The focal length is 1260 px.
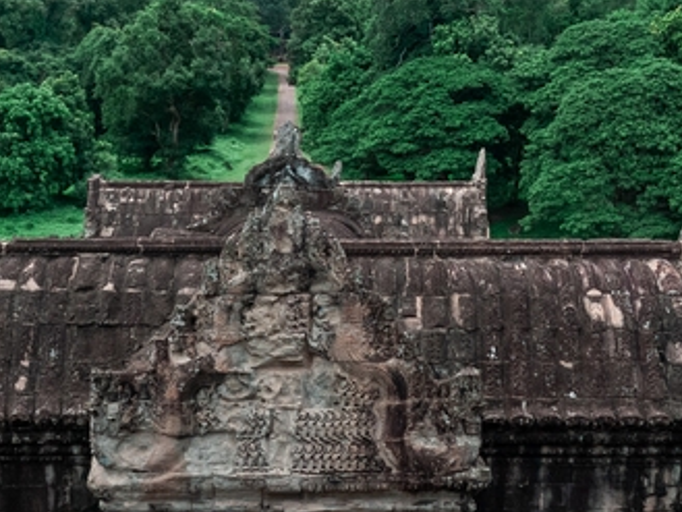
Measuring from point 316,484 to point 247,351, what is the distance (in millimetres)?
1320

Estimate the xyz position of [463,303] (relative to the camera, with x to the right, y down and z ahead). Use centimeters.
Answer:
(133, 52, 1372)

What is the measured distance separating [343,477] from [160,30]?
57.7m

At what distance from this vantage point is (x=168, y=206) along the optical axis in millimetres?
30983

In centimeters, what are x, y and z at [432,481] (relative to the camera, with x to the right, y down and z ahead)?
(80, 198, 1105)

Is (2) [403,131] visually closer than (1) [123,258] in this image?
No

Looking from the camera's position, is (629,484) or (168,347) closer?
(168,347)

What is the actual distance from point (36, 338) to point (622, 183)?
3715 centimetres

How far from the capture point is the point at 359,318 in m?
11.2

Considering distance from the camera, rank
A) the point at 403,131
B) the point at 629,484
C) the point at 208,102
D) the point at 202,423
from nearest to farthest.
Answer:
1. the point at 202,423
2. the point at 629,484
3. the point at 403,131
4. the point at 208,102

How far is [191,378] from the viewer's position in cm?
1112

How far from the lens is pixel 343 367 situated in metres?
11.2

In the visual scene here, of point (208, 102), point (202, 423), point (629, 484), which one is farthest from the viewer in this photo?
point (208, 102)

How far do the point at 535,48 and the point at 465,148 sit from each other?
7.86 meters

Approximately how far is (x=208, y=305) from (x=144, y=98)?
5563 cm

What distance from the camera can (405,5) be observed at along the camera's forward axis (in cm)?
6109

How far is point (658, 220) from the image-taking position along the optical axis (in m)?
47.1

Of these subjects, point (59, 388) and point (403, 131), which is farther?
point (403, 131)

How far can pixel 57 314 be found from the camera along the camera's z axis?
524 inches

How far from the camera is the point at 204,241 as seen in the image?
14.3 m

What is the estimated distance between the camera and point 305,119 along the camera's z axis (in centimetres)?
6448

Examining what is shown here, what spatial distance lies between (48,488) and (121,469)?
2194mm

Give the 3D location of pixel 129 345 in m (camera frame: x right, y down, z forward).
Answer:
(-2.23, 0.94, 13.18)
